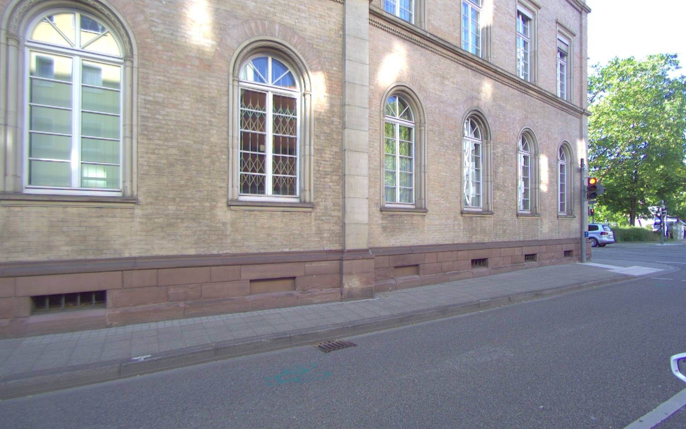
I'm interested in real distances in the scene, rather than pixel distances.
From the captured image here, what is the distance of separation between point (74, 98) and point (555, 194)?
15.0 metres

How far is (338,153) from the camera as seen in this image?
699 centimetres

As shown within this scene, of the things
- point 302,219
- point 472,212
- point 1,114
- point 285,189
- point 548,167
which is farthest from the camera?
point 548,167

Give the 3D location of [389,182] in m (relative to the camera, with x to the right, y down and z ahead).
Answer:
(1.15, -0.75, 8.62)

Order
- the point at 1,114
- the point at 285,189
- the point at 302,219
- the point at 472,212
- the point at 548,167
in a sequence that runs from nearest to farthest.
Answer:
the point at 1,114
the point at 302,219
the point at 285,189
the point at 472,212
the point at 548,167

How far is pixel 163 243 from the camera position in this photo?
5507 mm

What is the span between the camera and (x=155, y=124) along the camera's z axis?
5442 mm

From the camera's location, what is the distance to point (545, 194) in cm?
1275

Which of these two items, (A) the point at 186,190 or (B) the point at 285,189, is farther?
(B) the point at 285,189

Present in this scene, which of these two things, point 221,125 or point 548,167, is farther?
point 548,167

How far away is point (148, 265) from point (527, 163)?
12054mm

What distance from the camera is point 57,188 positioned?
16.7ft

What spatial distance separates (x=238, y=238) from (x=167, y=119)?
2105 millimetres

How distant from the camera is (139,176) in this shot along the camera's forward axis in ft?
17.6

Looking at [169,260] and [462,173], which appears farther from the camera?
[462,173]

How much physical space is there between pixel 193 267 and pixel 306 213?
215 cm

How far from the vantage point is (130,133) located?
17.4ft

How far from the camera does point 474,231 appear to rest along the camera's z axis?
1011 centimetres

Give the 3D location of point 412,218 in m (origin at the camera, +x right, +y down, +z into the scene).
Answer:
(1.70, 0.08, 8.55)

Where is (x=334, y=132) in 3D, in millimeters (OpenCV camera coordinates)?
(-166, -1549, 6941)

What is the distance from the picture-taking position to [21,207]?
473 cm

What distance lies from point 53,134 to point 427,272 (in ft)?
25.1

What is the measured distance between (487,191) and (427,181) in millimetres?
2729
